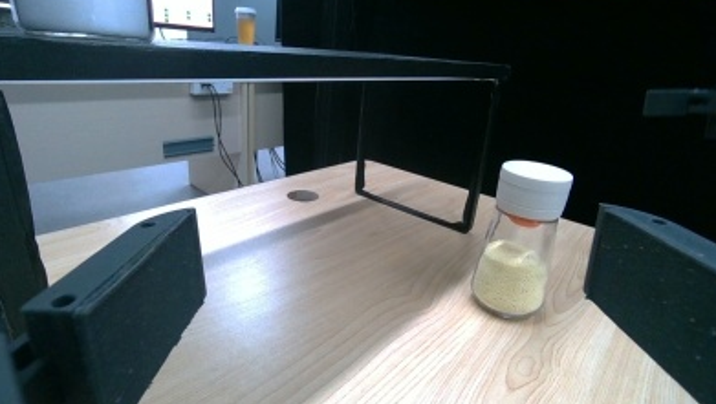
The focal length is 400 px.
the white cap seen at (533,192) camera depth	399 mm
